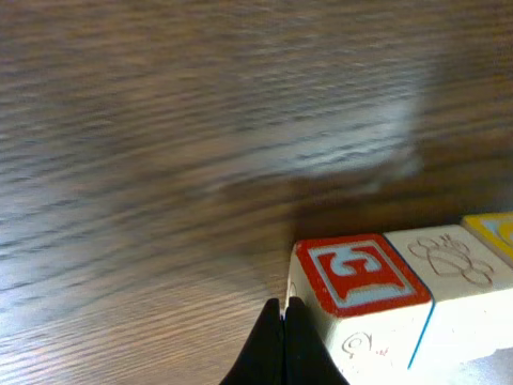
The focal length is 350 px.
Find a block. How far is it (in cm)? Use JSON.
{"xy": [476, 287], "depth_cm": 9.0}
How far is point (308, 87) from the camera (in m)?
0.08
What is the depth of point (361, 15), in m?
0.08
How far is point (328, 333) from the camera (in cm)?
8.1
